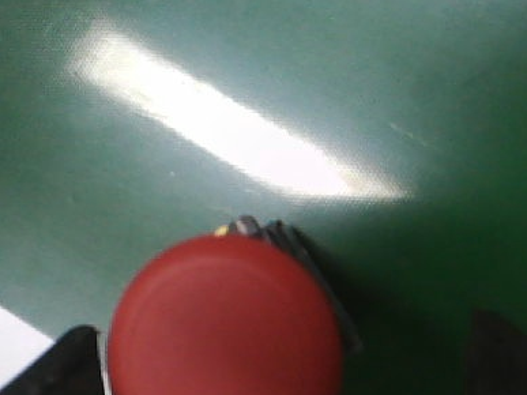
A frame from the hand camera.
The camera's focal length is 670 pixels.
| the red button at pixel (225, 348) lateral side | Left |
